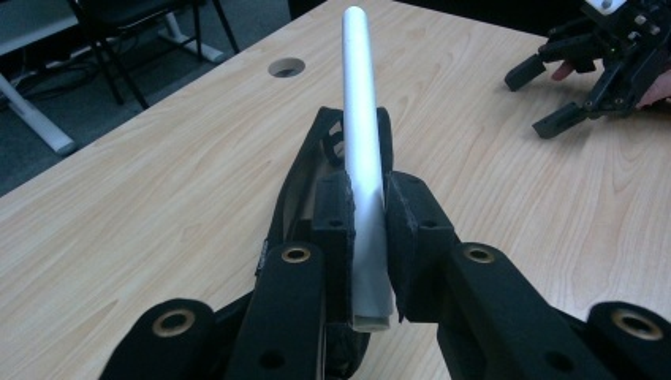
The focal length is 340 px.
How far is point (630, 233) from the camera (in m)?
0.272
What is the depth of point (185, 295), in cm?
26.2
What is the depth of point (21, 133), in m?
1.395
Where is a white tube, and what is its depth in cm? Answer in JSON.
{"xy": [371, 287], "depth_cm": 9.1}
